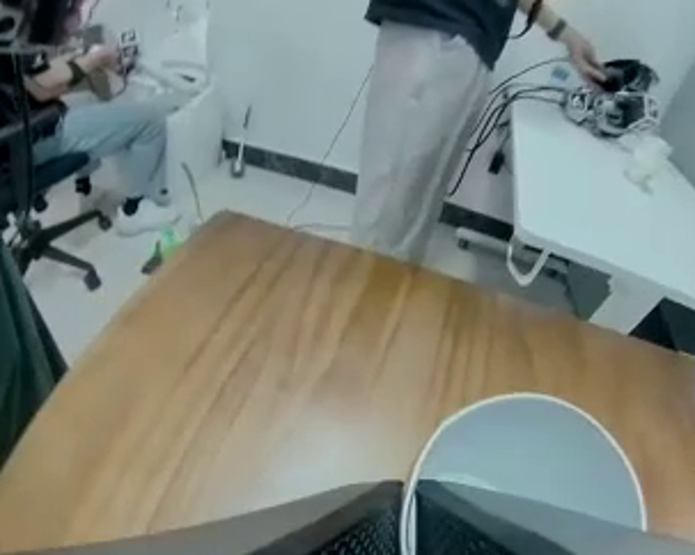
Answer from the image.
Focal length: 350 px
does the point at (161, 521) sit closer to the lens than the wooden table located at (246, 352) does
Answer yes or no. Yes
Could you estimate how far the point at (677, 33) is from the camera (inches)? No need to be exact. It's 30 in away.
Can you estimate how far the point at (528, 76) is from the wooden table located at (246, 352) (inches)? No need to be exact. Straight line: 56 in.
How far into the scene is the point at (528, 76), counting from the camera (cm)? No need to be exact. I'd say 113 cm.
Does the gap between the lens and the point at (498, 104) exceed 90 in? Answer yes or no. No
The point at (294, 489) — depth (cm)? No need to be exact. It's roughly 19 cm from the lens.
